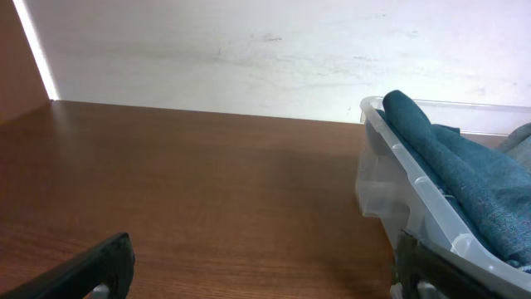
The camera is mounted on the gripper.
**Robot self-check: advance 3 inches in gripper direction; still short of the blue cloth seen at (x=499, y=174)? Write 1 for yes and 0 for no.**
1

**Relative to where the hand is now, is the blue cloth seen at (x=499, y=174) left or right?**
Right.

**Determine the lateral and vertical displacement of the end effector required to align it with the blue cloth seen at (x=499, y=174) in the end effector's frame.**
Right: 9.2 inches, down: 2.7 inches.

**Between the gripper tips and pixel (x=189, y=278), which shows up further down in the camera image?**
Pixel (x=189, y=278).

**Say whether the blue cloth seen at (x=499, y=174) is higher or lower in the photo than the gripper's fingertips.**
Higher.

